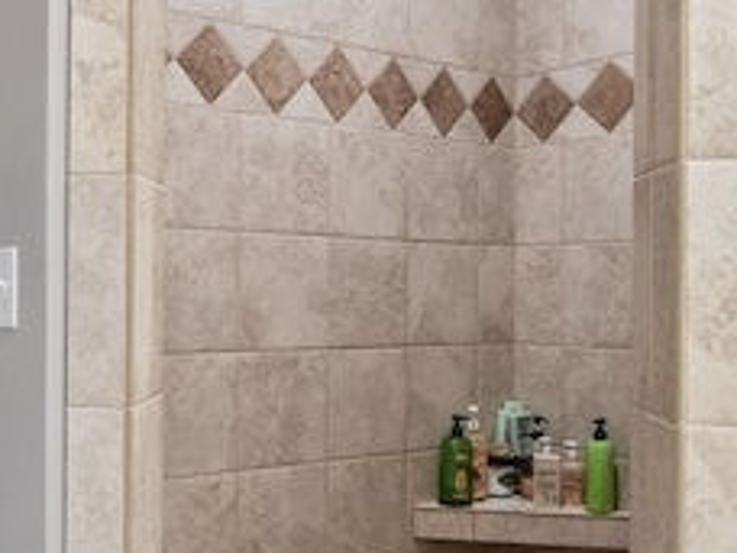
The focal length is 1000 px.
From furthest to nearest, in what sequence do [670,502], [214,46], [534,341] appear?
[534,341] → [214,46] → [670,502]

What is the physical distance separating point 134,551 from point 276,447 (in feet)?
4.92

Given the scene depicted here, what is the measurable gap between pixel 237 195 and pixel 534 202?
1122 millimetres

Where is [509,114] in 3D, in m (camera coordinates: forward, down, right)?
(3.53, -0.52, 0.43)

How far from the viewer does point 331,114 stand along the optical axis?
9.85 ft

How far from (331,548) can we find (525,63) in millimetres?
1699

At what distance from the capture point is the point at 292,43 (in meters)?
2.92

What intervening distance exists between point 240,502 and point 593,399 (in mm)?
1186

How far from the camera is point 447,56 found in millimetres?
3352

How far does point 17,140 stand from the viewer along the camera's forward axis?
1429 millimetres

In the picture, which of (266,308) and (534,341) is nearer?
(266,308)

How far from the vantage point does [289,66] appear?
2.91 metres

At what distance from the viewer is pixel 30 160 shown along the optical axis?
1.39 m

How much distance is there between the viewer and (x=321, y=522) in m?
2.93

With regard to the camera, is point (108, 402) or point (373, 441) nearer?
point (108, 402)

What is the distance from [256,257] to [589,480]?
3.94ft

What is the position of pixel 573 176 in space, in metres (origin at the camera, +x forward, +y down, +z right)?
(3.40, -0.30, 0.61)

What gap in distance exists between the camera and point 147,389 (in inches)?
55.4

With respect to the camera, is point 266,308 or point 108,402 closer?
point 108,402

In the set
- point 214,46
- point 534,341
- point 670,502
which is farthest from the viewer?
point 534,341

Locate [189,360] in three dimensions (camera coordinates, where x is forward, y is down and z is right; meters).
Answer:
(2.64, 0.22, -0.48)

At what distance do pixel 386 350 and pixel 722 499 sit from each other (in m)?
1.91

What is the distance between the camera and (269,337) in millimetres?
2830
